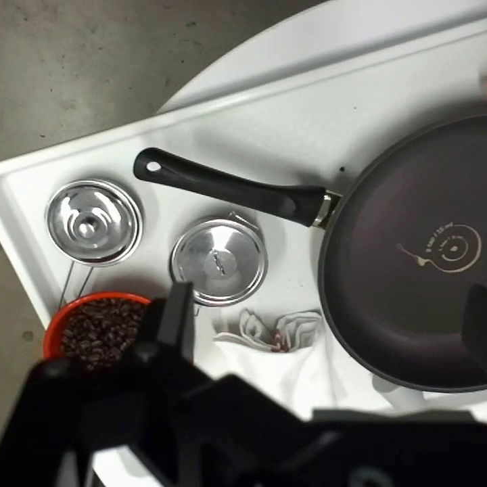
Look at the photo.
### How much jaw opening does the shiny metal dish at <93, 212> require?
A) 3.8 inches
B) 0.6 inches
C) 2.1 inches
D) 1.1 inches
A)

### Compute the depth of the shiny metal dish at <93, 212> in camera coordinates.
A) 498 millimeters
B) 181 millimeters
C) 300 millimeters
A)

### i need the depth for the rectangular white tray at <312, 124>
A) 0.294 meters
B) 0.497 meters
B)

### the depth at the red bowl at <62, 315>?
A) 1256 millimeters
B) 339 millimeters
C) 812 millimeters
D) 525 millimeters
D)

